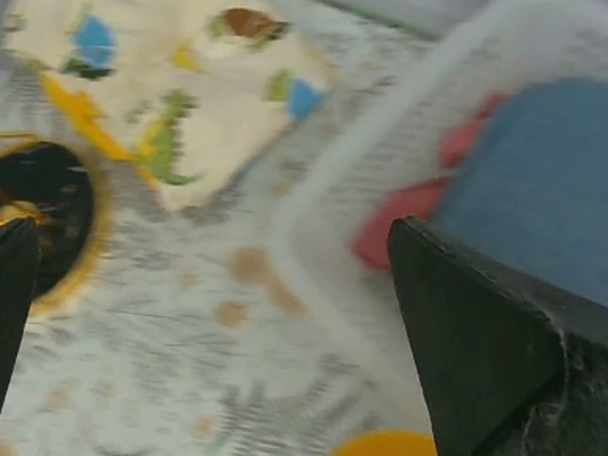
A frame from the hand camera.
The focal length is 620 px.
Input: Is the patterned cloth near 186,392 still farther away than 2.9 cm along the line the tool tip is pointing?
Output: yes
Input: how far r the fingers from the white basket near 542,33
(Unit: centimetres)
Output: About 35 cm straight-line.
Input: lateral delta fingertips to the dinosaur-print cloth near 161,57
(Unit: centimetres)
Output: 5 cm left, roughly.
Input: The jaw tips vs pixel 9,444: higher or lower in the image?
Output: The jaw tips are higher in the image.
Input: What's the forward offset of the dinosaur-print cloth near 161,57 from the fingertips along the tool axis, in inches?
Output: About 12 in.
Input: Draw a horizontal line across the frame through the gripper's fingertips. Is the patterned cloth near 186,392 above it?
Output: No.
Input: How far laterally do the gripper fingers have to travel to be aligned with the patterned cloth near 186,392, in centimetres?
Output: Approximately 2 cm left.
